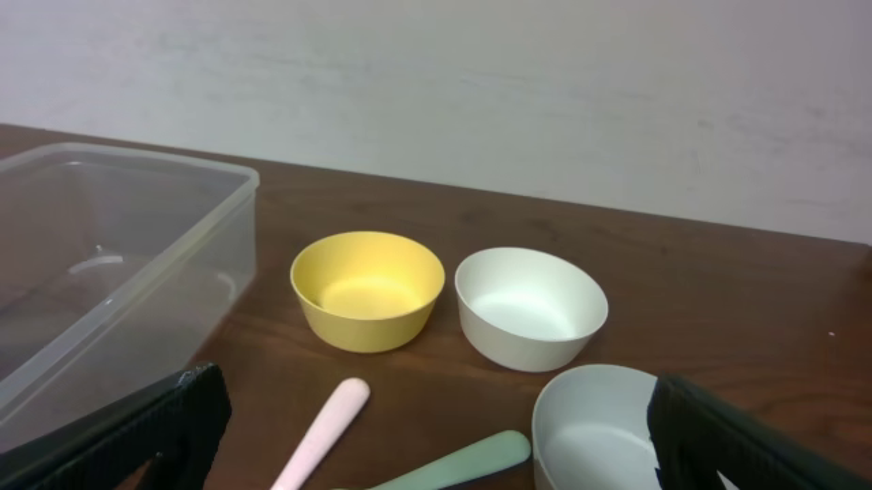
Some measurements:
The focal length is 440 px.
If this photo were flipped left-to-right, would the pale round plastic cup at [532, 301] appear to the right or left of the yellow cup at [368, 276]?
left

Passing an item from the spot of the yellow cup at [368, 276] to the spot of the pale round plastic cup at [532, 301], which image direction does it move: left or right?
right

